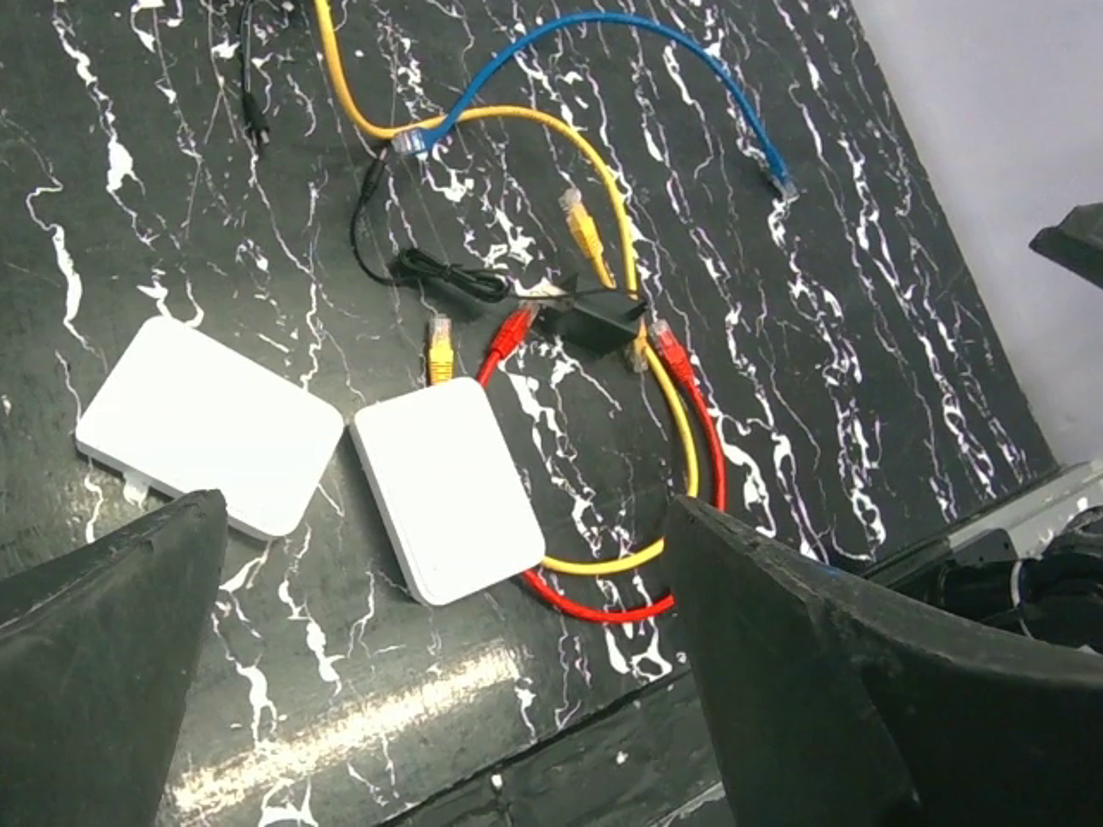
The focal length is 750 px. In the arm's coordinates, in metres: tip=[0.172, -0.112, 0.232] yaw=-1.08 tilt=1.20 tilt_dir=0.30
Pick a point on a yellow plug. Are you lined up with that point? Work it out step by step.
Yellow plug: pixel (438, 345)
Spot straight below the gripper: (234, 581)
Error right in the picture ≈ 0.098 m
Error up in the picture ≈ 0.130 m
Picture right, in the arm's axes = (cos(yaw), sin(yaw)) = (cos(-1.08), sin(-1.08)) = (0.471, -0.882)
Picture up, in the arm's axes = (-sin(yaw), cos(yaw)) = (0.882, 0.471)
Move = error right × picture right + error up × picture up = 0.098 × (0.471, -0.882) + 0.130 × (0.882, 0.471) = (0.161, -0.025) m
Goal = tip + move = (0.172, -0.112) + (0.161, -0.025) = (0.333, -0.137) m
Distance to move = √(0.161² + (-0.025)²) = 0.163 m
Lined up (within 0.02 m)? 0.163 ≥ 0.02, so no
